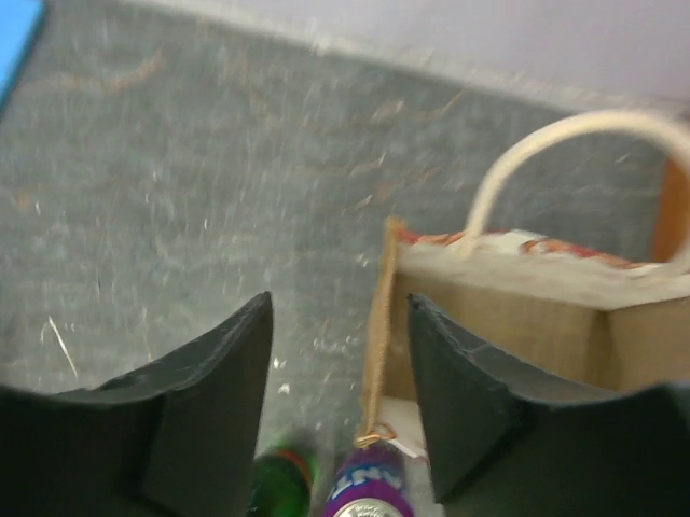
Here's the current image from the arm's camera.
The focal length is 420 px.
Distance of the spot at (320, 151) relative to the spot at (413, 26) (m)? Reply in plain English. Looks like 0.147 m.
What depth would a depth sensor at the camera report for the spot at (413, 26) (m)? Reply in plain English. It's 0.396 m away.
Looking at this photo, what's the depth of the spot at (453, 238) (m)? Reply in plain English. 0.259 m.
Camera-to-spot at (320, 151) range (m)? Reply in plain English. Maybe 0.433 m.
Tell me the distance between the camera and the spot at (490, 71). I need it in m. Reply in plain English. Roughly 0.416 m.
Report the depth value at the spot at (464, 312). I need it in m. Reply in plain English. It's roughly 0.394 m from the lens.
Please verify whether the lens is less than 0.3 m from the spot at (363, 58). Answer yes or no. No
Tell me how far into the scene the spot at (59, 25) sits, measured from the camera. I need it in m. Reply in plain English. That's 0.487 m.
